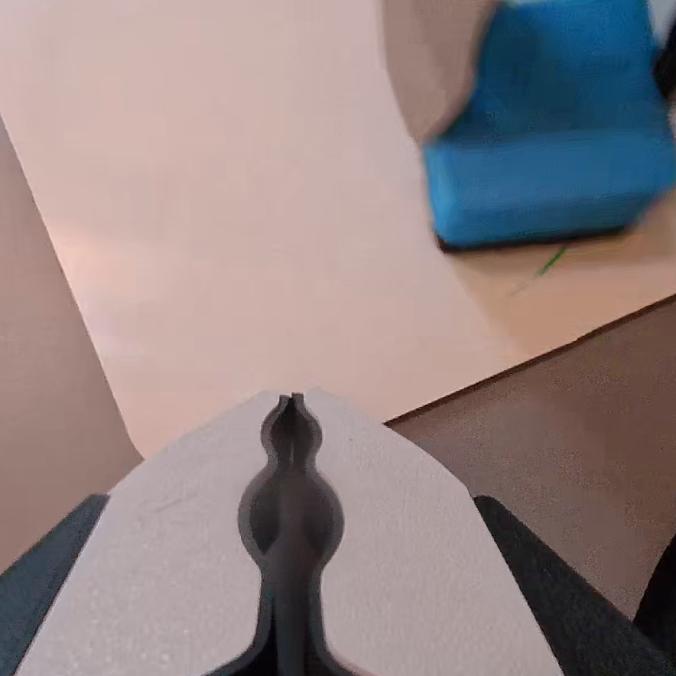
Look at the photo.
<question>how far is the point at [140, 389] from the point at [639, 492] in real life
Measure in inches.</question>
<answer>Estimated: 4.8 inches.</answer>
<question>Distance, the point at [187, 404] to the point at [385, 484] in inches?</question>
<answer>It comes to 2.6 inches.</answer>
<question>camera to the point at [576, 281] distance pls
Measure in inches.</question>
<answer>Close to 6.4 inches.</answer>
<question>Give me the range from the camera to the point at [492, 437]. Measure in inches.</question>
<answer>Depth: 5.9 inches.</answer>
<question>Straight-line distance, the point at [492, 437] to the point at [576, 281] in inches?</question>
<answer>Approximately 1.8 inches.</answer>
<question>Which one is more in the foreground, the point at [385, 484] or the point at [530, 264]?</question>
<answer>The closer one is the point at [385, 484].</answer>
